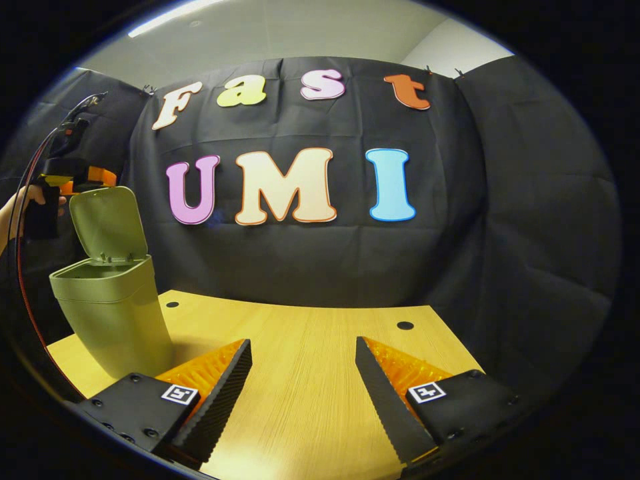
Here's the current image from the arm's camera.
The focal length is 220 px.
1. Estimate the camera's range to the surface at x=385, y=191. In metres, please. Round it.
Approximately 0.70 m
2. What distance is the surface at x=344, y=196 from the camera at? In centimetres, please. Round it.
Approximately 72 cm
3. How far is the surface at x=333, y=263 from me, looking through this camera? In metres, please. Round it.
Approximately 0.74 m
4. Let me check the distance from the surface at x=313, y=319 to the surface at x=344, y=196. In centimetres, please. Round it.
Approximately 46 cm
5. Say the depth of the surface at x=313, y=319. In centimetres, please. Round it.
Approximately 65 cm
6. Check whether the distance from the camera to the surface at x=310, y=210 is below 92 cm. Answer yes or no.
Yes
